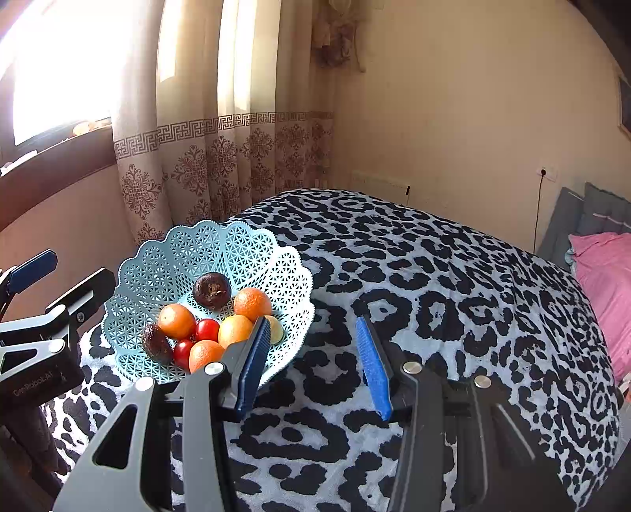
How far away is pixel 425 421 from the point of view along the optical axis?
1.97 inches

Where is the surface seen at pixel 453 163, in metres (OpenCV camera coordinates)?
(0.892, -0.618, 1.277)

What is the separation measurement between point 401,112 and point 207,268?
4.996 feet

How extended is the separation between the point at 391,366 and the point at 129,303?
26.0cm

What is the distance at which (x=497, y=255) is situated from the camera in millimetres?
372

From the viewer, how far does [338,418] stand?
0.174 meters

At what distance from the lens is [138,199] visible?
48.5cm

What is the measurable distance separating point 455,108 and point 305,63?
933 mm

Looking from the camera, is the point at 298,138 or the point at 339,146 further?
the point at 339,146

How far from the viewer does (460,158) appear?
4.062ft

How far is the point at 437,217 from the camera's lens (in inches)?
18.02

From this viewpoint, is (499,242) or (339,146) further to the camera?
(339,146)

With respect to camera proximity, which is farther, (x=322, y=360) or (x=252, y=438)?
(x=322, y=360)

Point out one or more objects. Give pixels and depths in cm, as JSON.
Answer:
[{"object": "fruit-filled lattice basket", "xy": [165, 259], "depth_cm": 25.8}, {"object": "leopard-print blanket", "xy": [453, 284], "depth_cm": 30.6}]

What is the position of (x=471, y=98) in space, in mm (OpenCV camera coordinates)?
(969, -996, 1006)

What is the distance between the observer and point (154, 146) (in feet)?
1.414

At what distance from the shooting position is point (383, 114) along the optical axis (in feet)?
4.319

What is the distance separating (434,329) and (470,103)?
5.071 ft
